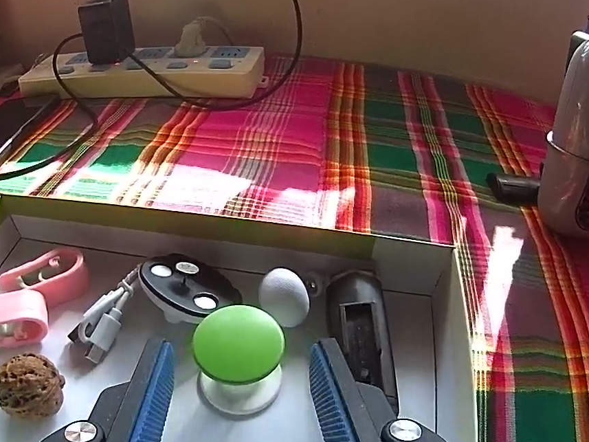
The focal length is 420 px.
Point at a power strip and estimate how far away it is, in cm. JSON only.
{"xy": [223, 70], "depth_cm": 34.6}
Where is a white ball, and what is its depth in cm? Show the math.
Pixel: (284, 297)
Endpoints: (264, 277), (306, 315)
Apparent span = sqrt((306 - 264)**2 + (315 - 277)**2) = 57 px
Real span ~ 2.4 cm
Depth = focal length * real span / apparent span = 420 * 2.4 / 57 = 17.7 cm
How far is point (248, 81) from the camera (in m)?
0.346
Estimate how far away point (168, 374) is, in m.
0.109
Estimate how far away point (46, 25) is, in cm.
47.5
